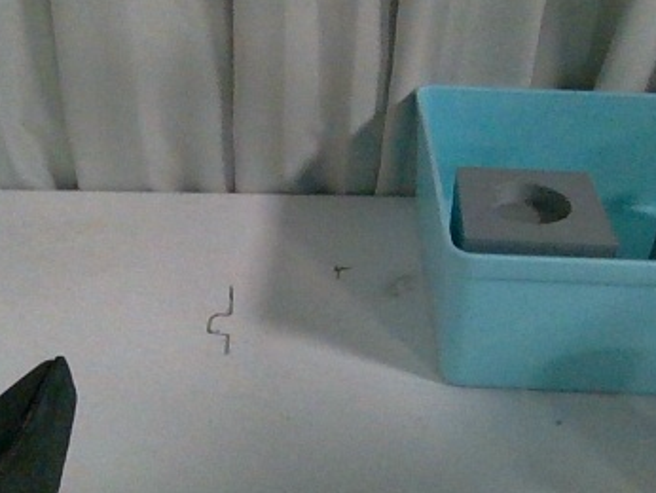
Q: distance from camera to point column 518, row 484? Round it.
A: ~42 centimetres.
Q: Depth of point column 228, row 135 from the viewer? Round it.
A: ~62 centimetres.
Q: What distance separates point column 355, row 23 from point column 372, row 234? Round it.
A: ~16 centimetres.
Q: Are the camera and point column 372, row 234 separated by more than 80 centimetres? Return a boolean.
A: False
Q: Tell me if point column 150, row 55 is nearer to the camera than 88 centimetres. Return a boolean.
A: True
